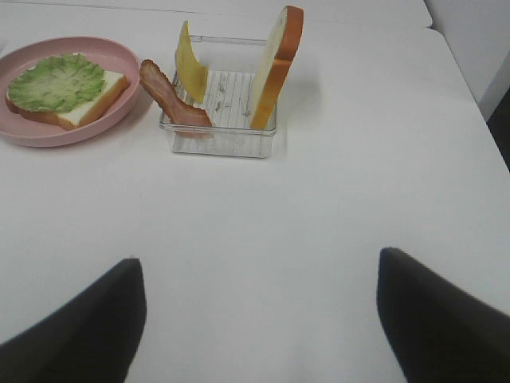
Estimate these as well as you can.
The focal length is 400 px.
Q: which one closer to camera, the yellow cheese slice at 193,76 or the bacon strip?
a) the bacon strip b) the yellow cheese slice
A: a
